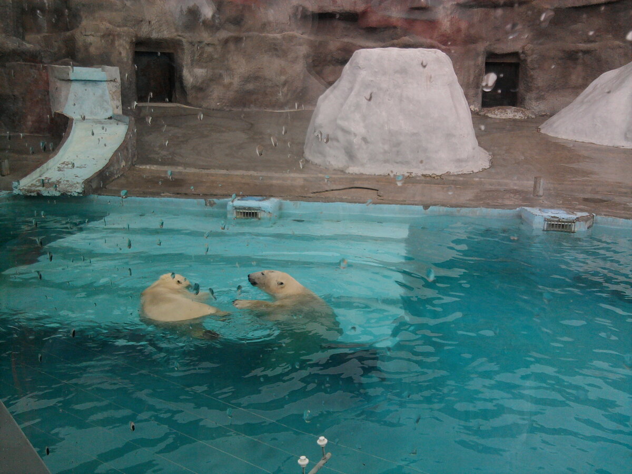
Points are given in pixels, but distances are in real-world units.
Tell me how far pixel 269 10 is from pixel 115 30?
146 inches

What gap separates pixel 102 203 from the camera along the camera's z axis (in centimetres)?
692

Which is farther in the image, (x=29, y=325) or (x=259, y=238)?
(x=259, y=238)

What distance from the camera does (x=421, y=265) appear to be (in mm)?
5441

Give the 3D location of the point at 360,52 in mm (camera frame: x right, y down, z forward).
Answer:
(681, -2826, 9141)

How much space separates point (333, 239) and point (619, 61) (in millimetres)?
11558

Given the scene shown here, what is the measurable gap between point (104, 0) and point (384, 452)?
1131 cm

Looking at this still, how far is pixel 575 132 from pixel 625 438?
955 centimetres

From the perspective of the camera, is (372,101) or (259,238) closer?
(259,238)

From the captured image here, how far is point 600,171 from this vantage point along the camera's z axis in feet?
29.7

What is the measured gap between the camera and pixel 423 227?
6.59 meters

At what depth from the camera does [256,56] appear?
12.8 meters

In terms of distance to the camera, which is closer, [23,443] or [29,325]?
[23,443]

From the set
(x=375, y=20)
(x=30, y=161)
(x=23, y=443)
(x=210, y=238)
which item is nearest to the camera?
(x=23, y=443)

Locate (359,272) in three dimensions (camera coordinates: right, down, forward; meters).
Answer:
(0.38, 0.31, 5.21)

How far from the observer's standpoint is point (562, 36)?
15.0 meters

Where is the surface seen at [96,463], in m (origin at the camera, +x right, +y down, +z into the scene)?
(-0.95, 0.98, 2.58)

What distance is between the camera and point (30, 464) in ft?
4.94

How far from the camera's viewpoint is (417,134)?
8805mm

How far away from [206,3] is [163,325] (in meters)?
10.5

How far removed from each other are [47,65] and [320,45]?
265 inches

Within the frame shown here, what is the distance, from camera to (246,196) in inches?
270

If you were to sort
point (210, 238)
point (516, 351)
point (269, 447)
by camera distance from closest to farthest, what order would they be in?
point (269, 447)
point (516, 351)
point (210, 238)
